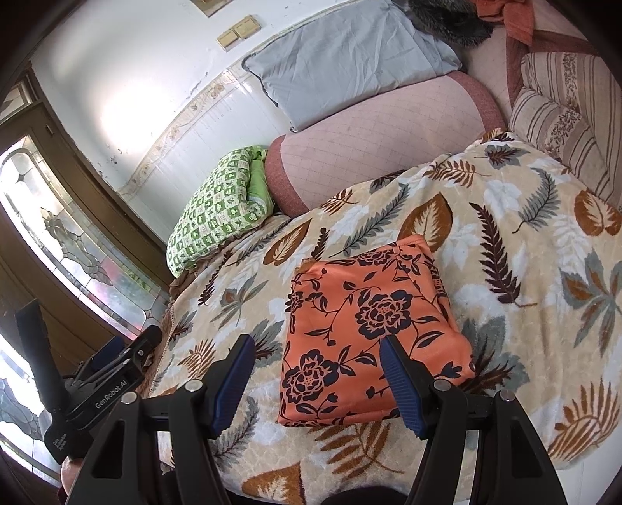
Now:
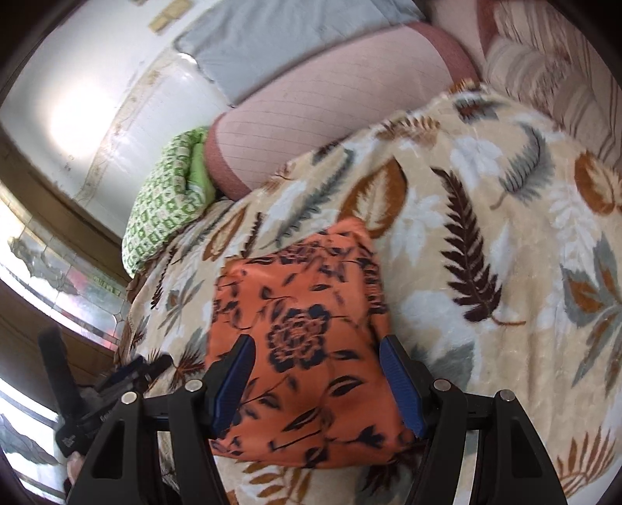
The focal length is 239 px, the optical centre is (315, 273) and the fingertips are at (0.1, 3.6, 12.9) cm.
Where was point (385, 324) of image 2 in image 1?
[448, 304]
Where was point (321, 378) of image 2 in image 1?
[409, 338]
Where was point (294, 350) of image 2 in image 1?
[383, 322]
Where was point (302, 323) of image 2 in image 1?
[388, 304]
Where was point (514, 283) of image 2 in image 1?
[528, 280]
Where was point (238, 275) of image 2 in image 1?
[317, 273]
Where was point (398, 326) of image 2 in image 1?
[454, 308]
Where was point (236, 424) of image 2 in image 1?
[331, 383]
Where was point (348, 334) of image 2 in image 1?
[426, 307]
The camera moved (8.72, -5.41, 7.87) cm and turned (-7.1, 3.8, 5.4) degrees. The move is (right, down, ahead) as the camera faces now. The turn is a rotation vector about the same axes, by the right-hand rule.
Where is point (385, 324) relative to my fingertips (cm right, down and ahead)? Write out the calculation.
In image 1: (448, 304)
Lens distortion: significant, but it mostly cancels in the depth
With the camera's turn undone = (448, 304) rotated by (7.1, -3.8, -5.4) degrees = (428, 262)
Parallax in y = 262 - 324 = -62 px
Pixels from centre = 262 - 273 = -11 px
Depth = (focal length × move down - pixels from centre × move ahead) / parallax = (239 × (-5.41) - (-11) × 7.87) / (-62) = (-1292.99 - (-86.57)) / (-62) = -1206.42 / (-62) = 19.5 cm
Right of the camera ≈ 6.0 cm
Down from the camera ≈ 4.4 cm
From the fingertips = (right, down, depth) - fingertips = (6.0, 4.4, 19.5) - (0.1, 3.6, 12.9) = (5.9, 0.8, 6.6) cm
Would the fingertips close on that exact spot? no
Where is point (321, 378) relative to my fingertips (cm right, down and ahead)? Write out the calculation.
In image 1: (409, 338)
Lens distortion: small
With the camera's turn undone = (409, 338) rotated by (7.1, -3.8, -5.4) degrees = (393, 298)
Parallax in y = 298 - 378 = -80 px
Pixels from centre = 298 - 273 = 25 px
Depth = (focal length × move down - pixels from centre × move ahead) / parallax = (239 × (-5.41) - 25 × 7.87) / (-80) = (-1292.99 - 196.75) / (-80) = -1489.74 / (-80) = 18.6 cm
Right of the camera ≈ 0.5 cm
Down from the camera ≈ 8.8 cm
From the fingertips = (right, down, depth) - fingertips = (0.5, 8.8, 18.6) - (0.1, 3.6, 12.9) = (0.4, 5.2, 5.7) cm
Would the fingertips close on that exact spot? no
